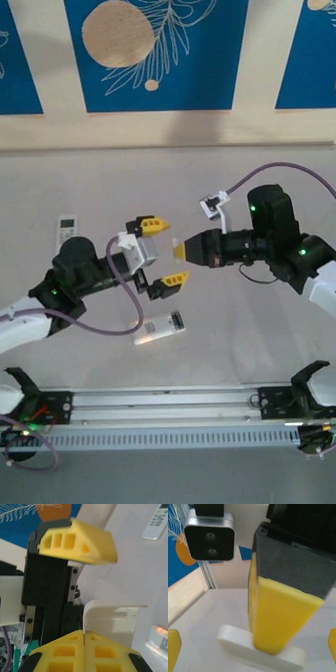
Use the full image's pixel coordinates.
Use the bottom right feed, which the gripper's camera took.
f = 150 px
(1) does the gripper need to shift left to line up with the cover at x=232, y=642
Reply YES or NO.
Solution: YES.
